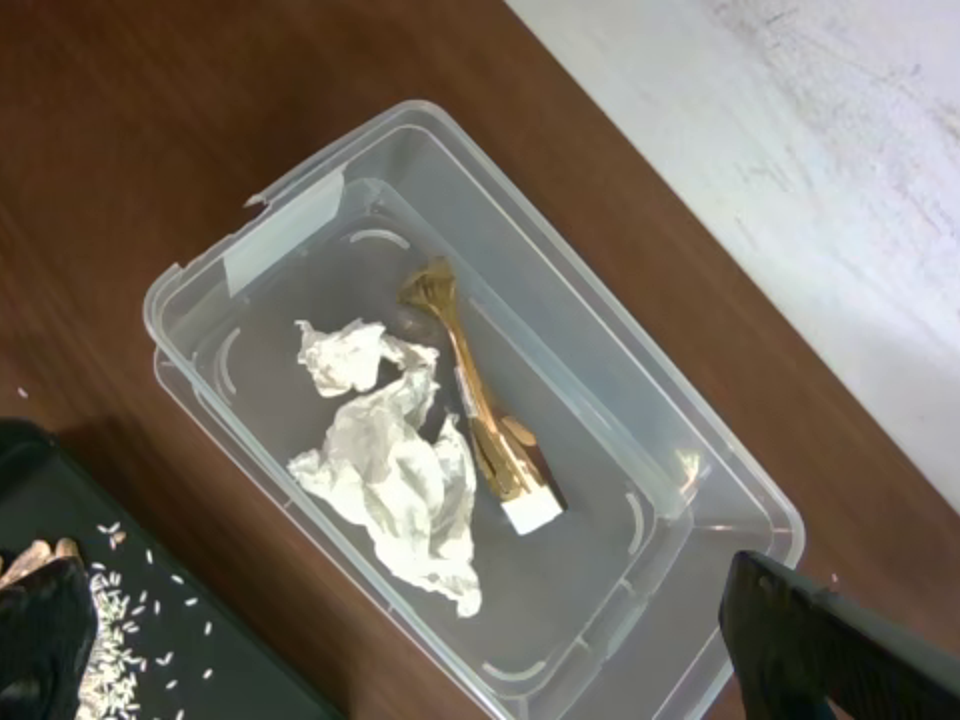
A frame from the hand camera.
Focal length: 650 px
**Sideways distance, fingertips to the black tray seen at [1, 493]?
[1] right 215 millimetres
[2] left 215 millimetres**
[2]

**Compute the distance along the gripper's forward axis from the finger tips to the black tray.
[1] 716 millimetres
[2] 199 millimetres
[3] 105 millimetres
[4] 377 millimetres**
[2]

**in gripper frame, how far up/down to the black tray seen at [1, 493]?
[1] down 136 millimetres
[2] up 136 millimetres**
[1]

